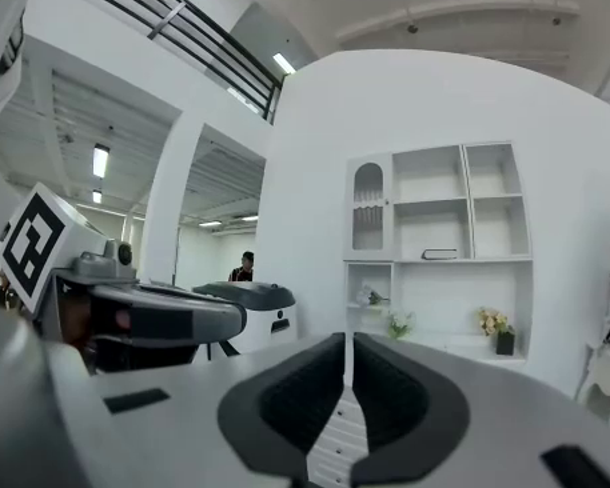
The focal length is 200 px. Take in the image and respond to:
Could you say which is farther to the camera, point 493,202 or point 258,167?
point 258,167

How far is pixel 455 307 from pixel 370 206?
800 millimetres

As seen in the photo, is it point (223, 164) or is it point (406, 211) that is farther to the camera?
point (223, 164)

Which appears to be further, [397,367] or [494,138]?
[494,138]

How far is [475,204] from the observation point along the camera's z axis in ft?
2.696

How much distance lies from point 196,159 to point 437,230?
2.798m

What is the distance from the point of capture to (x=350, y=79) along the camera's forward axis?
5.403ft

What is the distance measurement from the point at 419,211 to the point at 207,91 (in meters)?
2.115

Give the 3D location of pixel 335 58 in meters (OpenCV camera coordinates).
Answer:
(0.252, -2.213, 1.855)

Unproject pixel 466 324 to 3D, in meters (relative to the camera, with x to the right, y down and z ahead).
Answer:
(0.913, 0.493, 0.895)

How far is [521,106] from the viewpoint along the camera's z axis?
0.723 m

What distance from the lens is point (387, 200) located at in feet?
3.405

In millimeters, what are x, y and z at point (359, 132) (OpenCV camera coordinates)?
(423, -928, 1487)

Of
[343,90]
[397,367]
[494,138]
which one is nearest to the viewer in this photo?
[397,367]

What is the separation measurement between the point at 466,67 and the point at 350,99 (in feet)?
3.562

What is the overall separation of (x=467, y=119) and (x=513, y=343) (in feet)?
4.808

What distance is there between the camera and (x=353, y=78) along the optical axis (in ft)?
5.339

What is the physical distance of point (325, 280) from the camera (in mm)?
1522

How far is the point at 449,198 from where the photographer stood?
0.842 m

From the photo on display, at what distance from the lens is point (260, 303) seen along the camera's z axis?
3.888ft

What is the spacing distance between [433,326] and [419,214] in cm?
71.4

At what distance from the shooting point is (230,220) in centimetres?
563.3

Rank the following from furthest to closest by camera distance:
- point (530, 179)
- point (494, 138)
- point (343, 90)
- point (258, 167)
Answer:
1. point (258, 167)
2. point (343, 90)
3. point (494, 138)
4. point (530, 179)
